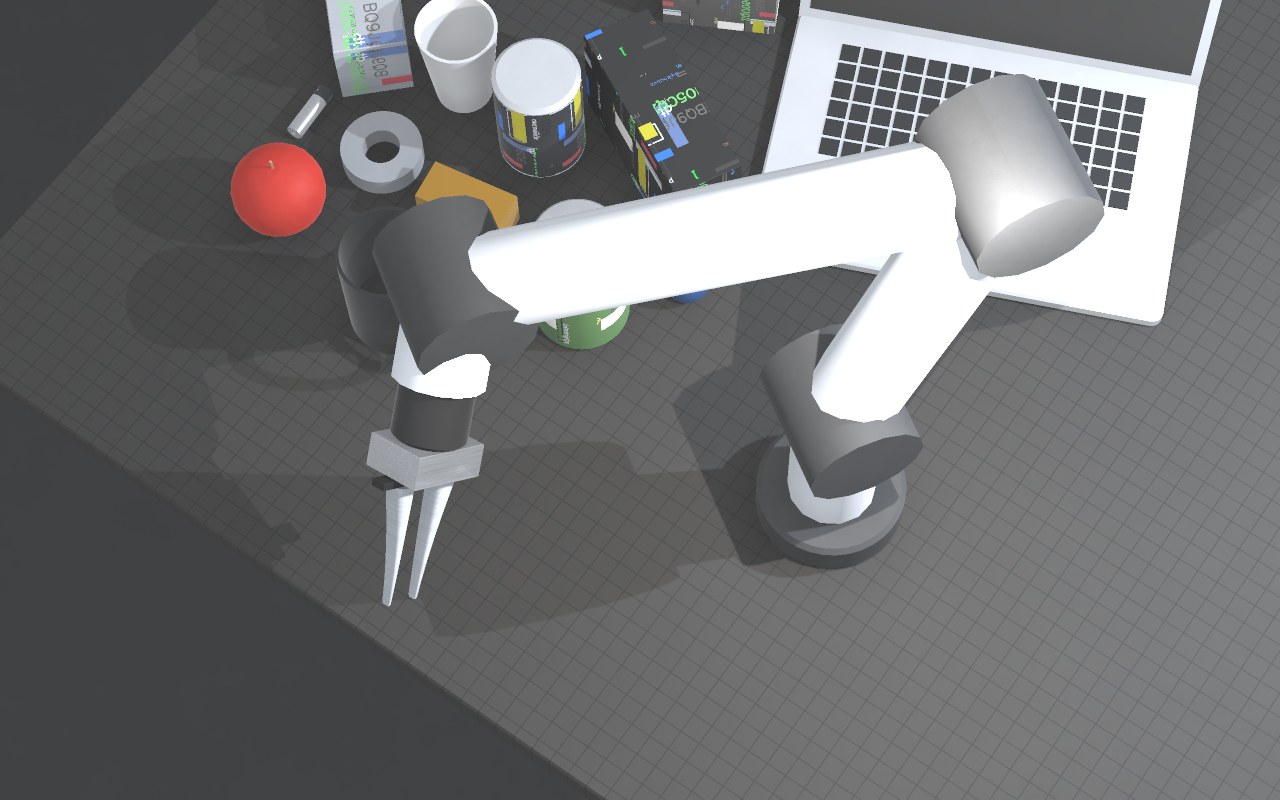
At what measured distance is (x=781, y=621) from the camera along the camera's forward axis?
2080 millimetres

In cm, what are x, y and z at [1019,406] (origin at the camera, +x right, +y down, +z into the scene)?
(30.9, 0.5, 215.4)

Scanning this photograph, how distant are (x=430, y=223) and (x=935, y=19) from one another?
61.8 cm

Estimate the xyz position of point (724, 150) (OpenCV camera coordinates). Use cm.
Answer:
(6.8, -20.2, 213.9)

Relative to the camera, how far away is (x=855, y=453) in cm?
191.3

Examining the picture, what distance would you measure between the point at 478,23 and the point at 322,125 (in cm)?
16.4

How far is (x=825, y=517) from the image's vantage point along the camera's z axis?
206.6cm

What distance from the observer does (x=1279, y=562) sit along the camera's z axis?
209.4 centimetres

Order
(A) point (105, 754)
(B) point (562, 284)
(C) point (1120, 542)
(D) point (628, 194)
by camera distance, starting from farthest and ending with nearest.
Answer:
(A) point (105, 754) > (D) point (628, 194) > (C) point (1120, 542) > (B) point (562, 284)

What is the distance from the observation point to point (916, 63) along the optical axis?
89.66 inches

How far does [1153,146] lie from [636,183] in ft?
1.44

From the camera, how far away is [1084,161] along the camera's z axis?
2.23m

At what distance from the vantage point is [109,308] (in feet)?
7.24

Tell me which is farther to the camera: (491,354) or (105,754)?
(105,754)

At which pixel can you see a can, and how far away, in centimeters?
(539, 107), 215.2 centimeters

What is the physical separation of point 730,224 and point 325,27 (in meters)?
0.68

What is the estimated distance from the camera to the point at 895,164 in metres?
1.72

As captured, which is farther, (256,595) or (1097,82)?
(256,595)
